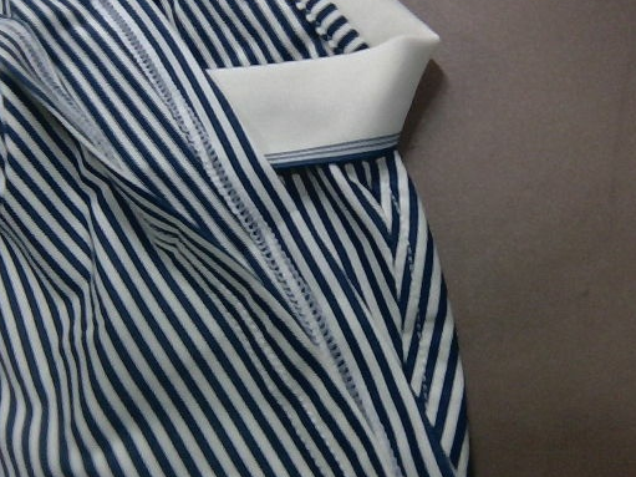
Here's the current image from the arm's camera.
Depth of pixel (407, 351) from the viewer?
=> Roughly 184mm
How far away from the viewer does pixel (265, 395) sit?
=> Roughly 182mm
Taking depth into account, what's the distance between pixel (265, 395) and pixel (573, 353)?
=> Roughly 95mm
